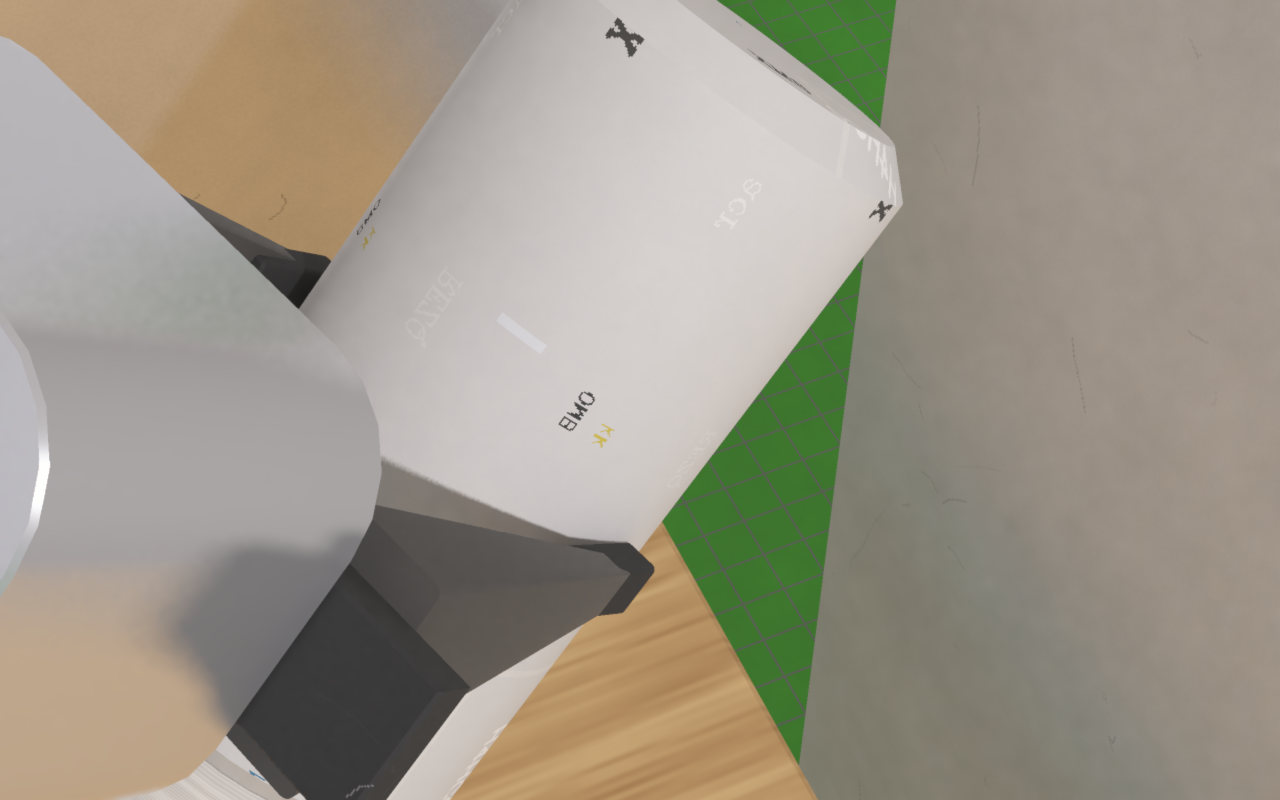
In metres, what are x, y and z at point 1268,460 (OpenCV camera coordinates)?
(0.150, 0.014, 0.485)

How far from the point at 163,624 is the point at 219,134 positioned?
12.68 inches

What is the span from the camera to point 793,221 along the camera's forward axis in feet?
0.89

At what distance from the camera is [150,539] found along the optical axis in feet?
0.58

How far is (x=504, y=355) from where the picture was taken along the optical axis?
0.900ft

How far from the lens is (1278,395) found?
18.56 inches

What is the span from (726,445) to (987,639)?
0.89 meters

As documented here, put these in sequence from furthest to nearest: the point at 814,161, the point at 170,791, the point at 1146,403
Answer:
the point at 1146,403, the point at 170,791, the point at 814,161

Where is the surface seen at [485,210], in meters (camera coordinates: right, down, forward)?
(-0.021, -0.026, 0.274)

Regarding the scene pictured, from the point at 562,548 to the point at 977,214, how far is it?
0.34 m

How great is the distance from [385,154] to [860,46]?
4.549 ft

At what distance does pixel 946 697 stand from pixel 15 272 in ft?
1.96

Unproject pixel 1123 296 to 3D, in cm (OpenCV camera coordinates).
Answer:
(12.5, -2.7, 52.3)

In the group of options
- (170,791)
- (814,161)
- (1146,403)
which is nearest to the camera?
(814,161)

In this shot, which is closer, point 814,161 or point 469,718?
point 814,161

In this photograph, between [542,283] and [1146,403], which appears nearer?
[542,283]

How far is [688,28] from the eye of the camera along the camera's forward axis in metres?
0.27

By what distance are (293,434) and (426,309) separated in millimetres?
86

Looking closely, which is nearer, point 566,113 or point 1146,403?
point 566,113

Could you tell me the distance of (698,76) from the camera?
0.26 meters

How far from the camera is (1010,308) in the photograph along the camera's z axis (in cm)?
58.6

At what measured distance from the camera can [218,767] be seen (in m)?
0.30

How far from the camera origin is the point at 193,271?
201 millimetres
